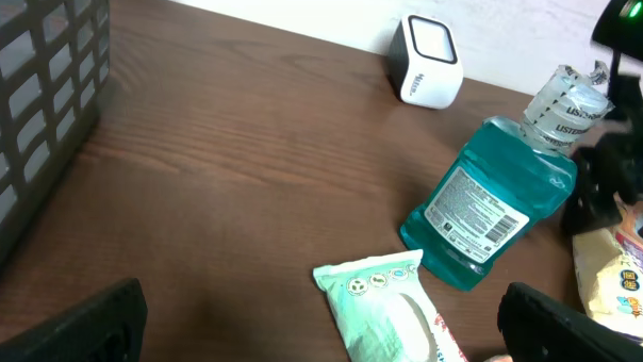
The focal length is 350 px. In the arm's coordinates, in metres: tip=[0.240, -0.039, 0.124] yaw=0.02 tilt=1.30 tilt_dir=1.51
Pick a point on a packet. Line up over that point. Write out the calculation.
Packet: at (396, 335)
Where the gripper would land: below the picture
Offset right in the picture: about 0.073 m
Offset up in the picture: about 0.042 m
Picture right, in the arm's axes = (cos(yaw), sin(yaw)) = (cos(0.02), sin(0.02)) = (1.000, 0.020)
Picture up, in the arm's axes = (-sin(yaw), cos(yaw)) = (-0.020, 1.000)
Move = offset right * picture right + offset up * picture up = 0.073 * (1.000, 0.020) + 0.042 * (-0.020, 1.000) = (0.072, 0.043) m
New position = tip + move = (0.240, -0.039) + (0.072, 0.043) = (0.312, 0.004) m
Distance to move = sqrt(0.072^2 + 0.043^2) = 0.084 m
Lined up already (within 0.02 m)? 0.084 >= 0.02, so no
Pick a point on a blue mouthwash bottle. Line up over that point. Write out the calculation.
Blue mouthwash bottle: at (507, 183)
Where the gripper would land: below the picture
Offset right in the picture: about 0.130 m
Offset up in the picture: about 0.120 m
Picture right, in the arm's axes = (cos(yaw), sin(yaw)) = (cos(0.02), sin(0.02)) = (1.000, 0.020)
Picture up, in the arm's axes = (-sin(yaw), cos(yaw)) = (-0.020, 1.000)
Move = offset right * picture right + offset up * picture up = 0.130 * (1.000, 0.020) + 0.120 * (-0.020, 1.000) = (0.128, 0.123) m
New position = tip + move = (0.240, -0.039) + (0.128, 0.123) = (0.368, 0.084) m
Distance to move = sqrt(0.128^2 + 0.123^2) = 0.178 m
Lined up already (within 0.02 m)? 0.178 >= 0.02, so no
